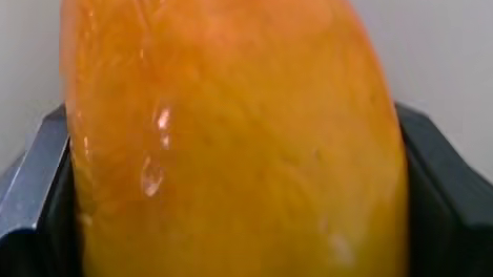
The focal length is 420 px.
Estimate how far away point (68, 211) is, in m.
0.06
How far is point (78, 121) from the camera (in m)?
0.06
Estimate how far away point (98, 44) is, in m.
0.06
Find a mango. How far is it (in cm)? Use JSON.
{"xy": [235, 124], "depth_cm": 5.5}
